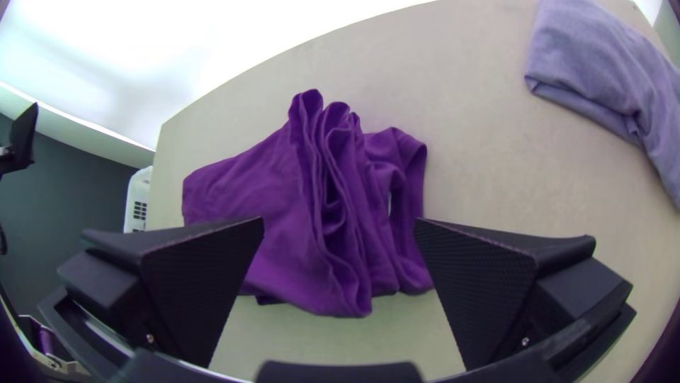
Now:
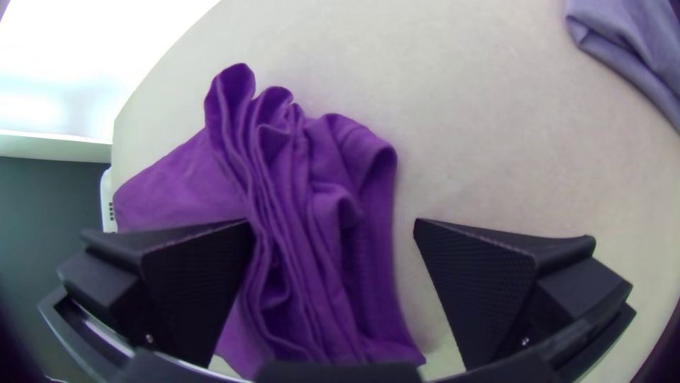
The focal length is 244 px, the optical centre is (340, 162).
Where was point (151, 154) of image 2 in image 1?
[222, 151]
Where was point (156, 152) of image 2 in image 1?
[231, 150]
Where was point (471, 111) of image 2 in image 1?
[468, 129]
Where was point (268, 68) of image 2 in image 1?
[351, 99]
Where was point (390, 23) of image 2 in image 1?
[428, 81]
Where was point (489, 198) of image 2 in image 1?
[478, 172]
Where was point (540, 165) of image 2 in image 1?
[505, 155]
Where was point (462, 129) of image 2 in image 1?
[463, 137]
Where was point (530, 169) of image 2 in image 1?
[500, 157]
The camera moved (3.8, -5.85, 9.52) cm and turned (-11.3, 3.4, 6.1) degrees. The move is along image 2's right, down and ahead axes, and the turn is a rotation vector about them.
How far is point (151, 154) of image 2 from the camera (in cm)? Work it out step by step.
Match in image 1: (222, 151)
Lens distortion: too large to triangulate
Estimated depth ≈ 26.6 cm
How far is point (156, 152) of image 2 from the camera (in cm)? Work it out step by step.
Match in image 1: (231, 150)
Lens distortion: too large to triangulate
Estimated depth ≈ 25.4 cm
